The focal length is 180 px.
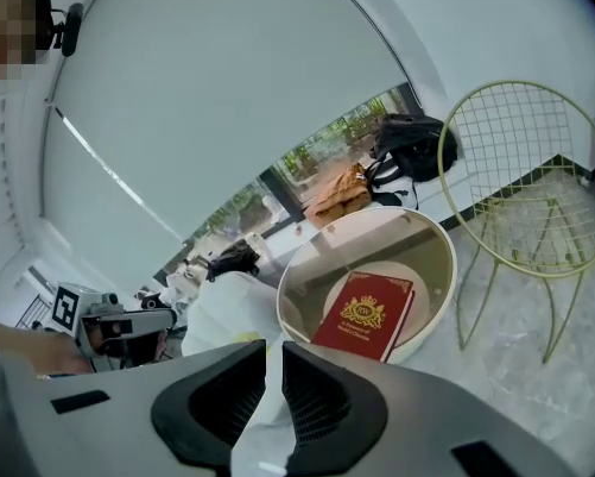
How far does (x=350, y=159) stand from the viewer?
1180 millimetres

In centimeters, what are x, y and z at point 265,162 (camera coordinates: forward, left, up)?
(92.4, 16.4, 41.0)

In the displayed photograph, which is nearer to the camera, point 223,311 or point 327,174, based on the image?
point 223,311

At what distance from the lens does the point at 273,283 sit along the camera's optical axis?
1102mm

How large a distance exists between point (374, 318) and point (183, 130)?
3.881 ft

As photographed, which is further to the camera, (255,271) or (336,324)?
(255,271)

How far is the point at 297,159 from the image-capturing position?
1.21 meters

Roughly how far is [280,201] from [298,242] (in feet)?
0.92

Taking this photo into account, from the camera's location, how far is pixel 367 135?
110.9 cm

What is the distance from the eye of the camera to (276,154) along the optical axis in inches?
35.48

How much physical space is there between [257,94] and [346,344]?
103.7 centimetres

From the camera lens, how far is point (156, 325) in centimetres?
17.0

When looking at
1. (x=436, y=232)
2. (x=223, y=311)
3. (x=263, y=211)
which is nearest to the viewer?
(x=436, y=232)

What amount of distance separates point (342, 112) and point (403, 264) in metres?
0.76

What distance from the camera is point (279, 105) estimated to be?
30.27 inches

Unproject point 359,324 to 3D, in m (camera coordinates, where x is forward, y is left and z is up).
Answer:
(0.376, -0.143, -0.189)

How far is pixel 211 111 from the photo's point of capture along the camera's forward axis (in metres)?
0.76

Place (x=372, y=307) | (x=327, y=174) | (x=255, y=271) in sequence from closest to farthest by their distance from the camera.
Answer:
1. (x=372, y=307)
2. (x=255, y=271)
3. (x=327, y=174)

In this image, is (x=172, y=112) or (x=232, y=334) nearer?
(x=172, y=112)

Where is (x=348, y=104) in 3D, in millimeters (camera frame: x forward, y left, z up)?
(766, -260, 641)

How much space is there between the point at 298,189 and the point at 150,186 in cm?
102.6

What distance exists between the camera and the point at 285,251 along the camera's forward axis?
1.03 meters

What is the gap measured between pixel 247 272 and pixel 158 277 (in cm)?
132.3
